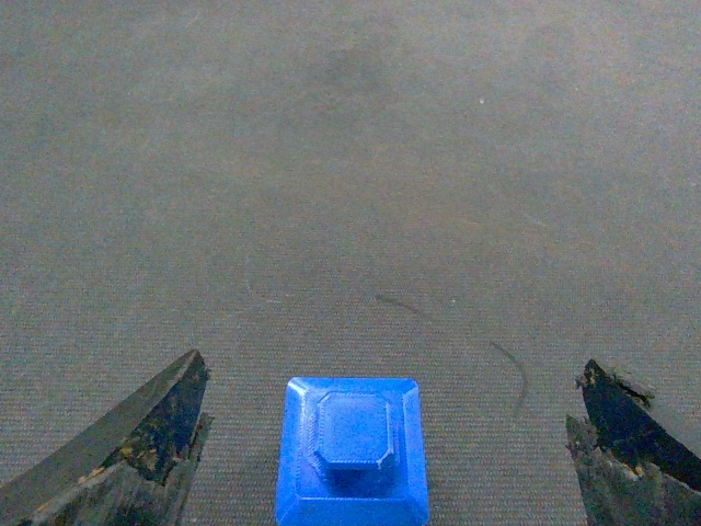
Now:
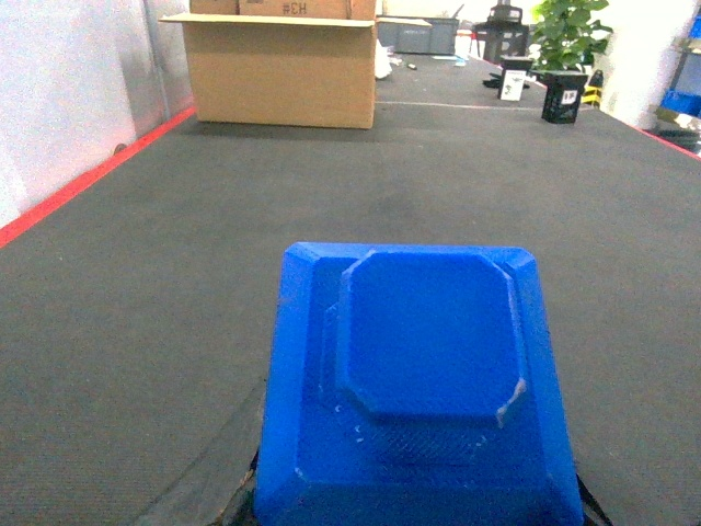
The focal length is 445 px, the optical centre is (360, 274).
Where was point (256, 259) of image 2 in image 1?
[83, 179]
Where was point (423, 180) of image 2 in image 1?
[407, 20]
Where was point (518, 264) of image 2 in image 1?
moved
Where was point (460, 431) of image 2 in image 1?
on the gripper
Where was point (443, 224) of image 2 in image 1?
[429, 104]
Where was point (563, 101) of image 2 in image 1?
out of view
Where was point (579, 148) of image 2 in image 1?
out of view
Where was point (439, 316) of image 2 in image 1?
moved
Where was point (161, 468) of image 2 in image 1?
out of view
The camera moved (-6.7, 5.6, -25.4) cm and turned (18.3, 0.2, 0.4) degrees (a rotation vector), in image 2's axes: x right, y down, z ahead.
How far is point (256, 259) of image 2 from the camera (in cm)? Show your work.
In image 1: (83, 179)
Lens distortion: small
With the camera's turn undone = (83, 179) rotated by (-18.3, -0.2, -0.4) degrees = (85, 325)
Parallax in x = 85 - 256 = -171 px
Pixels from centre = 85 - 360 = -275 px
Depth = (focal length * move right - pixels from centre * move ahead) / parallax = (445 * (-6.7) - (-275) * (-25.4)) / (-171) = (-2981.5 - 6985) / (-171) = -9966.5 / (-171) = 58.3 cm
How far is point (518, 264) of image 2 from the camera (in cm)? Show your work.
In image 1: it moved, so can't triangulate
Depth ~ 7.3 cm
